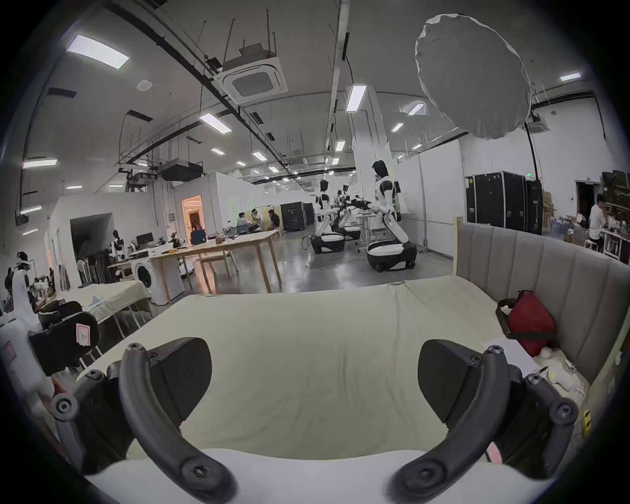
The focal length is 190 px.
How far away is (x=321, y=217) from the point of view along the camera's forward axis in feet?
13.098

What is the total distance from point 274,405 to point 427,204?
11.221 feet

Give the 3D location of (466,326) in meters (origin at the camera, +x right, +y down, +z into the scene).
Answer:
(0.601, 0.295, 0.541)

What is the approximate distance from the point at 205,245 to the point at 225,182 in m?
6.001

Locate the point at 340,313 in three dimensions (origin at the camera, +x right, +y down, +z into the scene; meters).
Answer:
(0.121, 0.292, 0.855)

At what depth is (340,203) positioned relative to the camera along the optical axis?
4.101 m

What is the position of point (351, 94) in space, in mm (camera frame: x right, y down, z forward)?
(783, -3385, 3014)

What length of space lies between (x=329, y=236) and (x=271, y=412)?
366.3cm

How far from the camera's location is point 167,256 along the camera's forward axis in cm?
190.0

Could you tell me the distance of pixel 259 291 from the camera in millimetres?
2450

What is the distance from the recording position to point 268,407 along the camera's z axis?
386 mm

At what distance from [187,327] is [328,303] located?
0.800 metres

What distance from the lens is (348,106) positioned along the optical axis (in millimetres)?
3514

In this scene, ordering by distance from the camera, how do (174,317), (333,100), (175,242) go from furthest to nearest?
(333,100) → (175,242) → (174,317)

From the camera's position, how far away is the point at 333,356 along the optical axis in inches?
22.91

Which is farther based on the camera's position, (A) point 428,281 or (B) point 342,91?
(B) point 342,91

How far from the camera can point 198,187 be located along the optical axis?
6.284 m

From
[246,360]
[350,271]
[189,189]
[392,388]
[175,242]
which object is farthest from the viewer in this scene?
[189,189]

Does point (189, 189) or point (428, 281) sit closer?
point (428, 281)

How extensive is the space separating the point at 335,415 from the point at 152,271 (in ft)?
9.330

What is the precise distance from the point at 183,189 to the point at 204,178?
3.816ft

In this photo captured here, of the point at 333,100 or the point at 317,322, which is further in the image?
the point at 333,100

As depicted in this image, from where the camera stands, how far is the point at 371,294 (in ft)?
3.282
